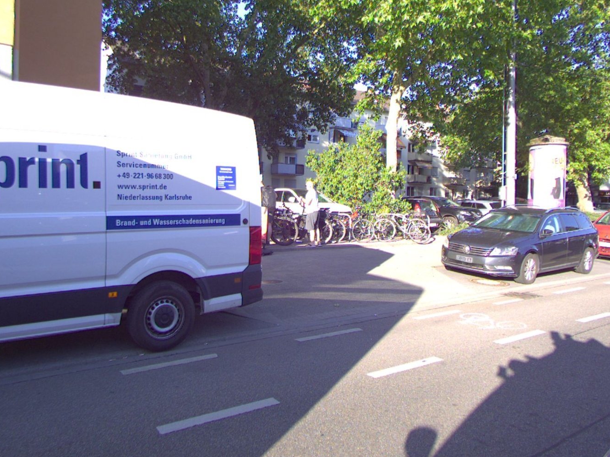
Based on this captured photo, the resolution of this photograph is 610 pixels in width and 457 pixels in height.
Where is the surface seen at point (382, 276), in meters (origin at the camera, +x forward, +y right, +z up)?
(8.97, 1.47, -0.88)

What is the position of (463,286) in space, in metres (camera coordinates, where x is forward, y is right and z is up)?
(8.73, 2.90, -1.01)

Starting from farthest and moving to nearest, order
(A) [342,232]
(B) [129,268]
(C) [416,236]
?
(C) [416,236]
(A) [342,232]
(B) [129,268]

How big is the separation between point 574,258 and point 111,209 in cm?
994

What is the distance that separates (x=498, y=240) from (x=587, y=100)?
22.3 meters

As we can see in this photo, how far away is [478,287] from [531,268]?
5.25ft

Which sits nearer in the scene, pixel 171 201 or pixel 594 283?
pixel 171 201

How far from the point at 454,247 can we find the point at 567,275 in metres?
2.75

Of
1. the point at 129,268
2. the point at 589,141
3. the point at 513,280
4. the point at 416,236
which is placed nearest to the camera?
the point at 129,268

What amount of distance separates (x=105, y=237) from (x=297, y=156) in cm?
4594

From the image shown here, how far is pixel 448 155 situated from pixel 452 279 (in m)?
48.4

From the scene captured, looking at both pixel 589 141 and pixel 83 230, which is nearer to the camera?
pixel 83 230

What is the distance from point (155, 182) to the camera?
4548 mm

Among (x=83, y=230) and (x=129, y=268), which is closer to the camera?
(x=83, y=230)

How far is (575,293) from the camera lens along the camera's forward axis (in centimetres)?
849

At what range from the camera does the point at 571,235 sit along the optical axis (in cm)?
1041

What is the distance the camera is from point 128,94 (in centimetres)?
443

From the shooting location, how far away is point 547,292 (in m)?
8.53

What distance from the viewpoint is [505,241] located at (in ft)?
30.6

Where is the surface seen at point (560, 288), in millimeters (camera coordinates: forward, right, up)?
(8944, 4732, -1067)

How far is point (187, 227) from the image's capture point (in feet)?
15.7

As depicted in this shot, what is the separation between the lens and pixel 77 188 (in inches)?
162

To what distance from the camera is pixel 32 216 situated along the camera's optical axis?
3.90 metres
